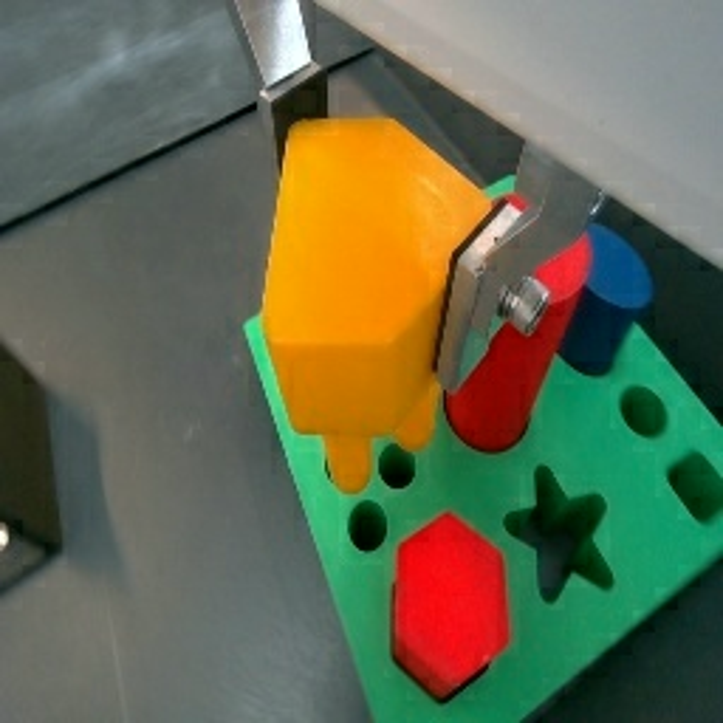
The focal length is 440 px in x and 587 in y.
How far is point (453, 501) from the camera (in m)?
0.24
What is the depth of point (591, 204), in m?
0.09
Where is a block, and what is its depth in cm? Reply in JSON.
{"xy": [450, 622], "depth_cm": 17.2}
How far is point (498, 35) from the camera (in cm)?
6.6
